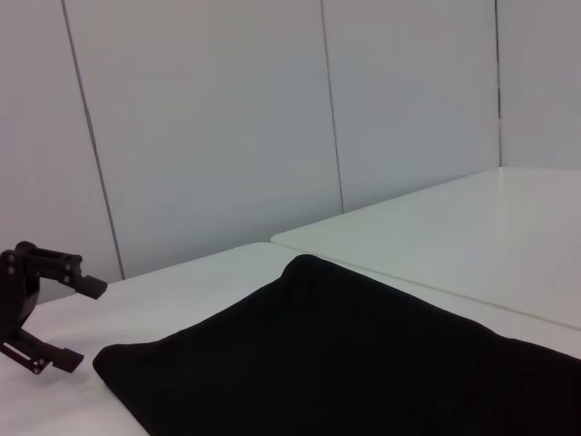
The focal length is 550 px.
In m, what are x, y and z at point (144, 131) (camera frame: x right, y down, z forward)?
(-0.215, -0.126, 0.788)

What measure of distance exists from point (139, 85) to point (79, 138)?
110 millimetres

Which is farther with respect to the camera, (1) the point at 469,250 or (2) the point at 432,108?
(2) the point at 432,108

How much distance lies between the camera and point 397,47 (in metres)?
0.97

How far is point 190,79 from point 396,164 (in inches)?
16.28

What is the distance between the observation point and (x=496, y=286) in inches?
21.88

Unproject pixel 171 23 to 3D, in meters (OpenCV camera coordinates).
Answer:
(-0.175, -0.276, 0.778)

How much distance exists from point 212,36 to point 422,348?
22.27 inches

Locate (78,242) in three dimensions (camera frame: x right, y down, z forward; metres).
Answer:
(-0.303, 0.033, 0.772)

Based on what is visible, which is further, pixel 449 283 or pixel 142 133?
pixel 142 133

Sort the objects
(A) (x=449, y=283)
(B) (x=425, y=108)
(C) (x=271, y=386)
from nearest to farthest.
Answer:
(C) (x=271, y=386)
(A) (x=449, y=283)
(B) (x=425, y=108)

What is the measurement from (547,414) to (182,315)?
14.76 inches

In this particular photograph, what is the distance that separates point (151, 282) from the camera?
72.2 centimetres

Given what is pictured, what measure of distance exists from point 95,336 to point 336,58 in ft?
1.92

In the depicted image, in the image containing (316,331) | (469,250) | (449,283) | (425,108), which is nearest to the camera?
(316,331)

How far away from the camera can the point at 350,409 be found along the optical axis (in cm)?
37.5

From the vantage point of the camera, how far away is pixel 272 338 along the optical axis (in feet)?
1.58

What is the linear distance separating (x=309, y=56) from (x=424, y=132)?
281 mm

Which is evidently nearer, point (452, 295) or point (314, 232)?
point (452, 295)

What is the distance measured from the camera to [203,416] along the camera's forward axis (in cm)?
38.7

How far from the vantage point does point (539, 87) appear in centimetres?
102.7

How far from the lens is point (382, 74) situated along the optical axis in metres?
0.96

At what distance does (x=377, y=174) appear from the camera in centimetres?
100.1
